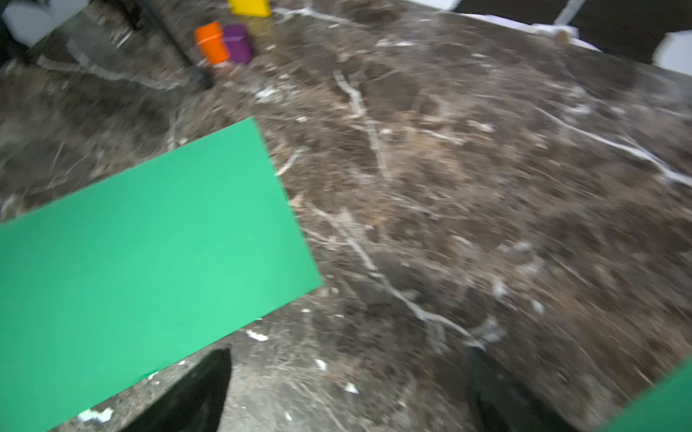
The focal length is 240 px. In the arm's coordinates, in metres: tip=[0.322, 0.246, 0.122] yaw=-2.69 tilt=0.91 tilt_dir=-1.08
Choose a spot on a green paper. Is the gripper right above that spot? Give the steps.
Green paper: at (150, 263)
Going straight down, the gripper lands at: (348, 353)
Gap right in the image ≈ -0.185 m
Gap up in the image ≈ 0.068 m
Image right, in the arm's axes = (cos(yaw), sin(yaw)) = (cos(-2.69), sin(-2.69)) = (-0.900, -0.436)
Image up, in the arm's axes = (-sin(yaw), cos(yaw)) = (0.436, -0.900)
Move = gap right * image right + gap up * image up = -0.185 * (-0.900, -0.436) + 0.068 * (0.436, -0.900) = (0.196, 0.019) m
Target = tip + move = (0.322, 0.246) + (0.196, 0.019) = (0.518, 0.265) m
Distance to move = sqrt(0.196^2 + 0.019^2) = 0.197 m
Lined up (within 0.02 m)? 0.197 >= 0.02, so no
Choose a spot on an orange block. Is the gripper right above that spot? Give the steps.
Orange block: at (207, 35)
Going straight down, the gripper lands at: (348, 353)
Gap right in the image ≈ -0.171 m
Gap up in the image ≈ 0.328 m
Image right, in the arm's axes = (cos(yaw), sin(yaw)) = (cos(-2.69), sin(-2.69)) = (-0.900, -0.436)
Image up, in the arm's axes = (-sin(yaw), cos(yaw)) = (0.436, -0.900)
Move = gap right * image right + gap up * image up = -0.171 * (-0.900, -0.436) + 0.328 * (0.436, -0.900) = (0.297, -0.221) m
Target = tip + move = (0.322, 0.246) + (0.297, -0.221) = (0.619, 0.025) m
Distance to move = sqrt(0.297^2 + (-0.221)^2) = 0.370 m
Lined up (within 0.02 m)? 0.370 >= 0.02, so no
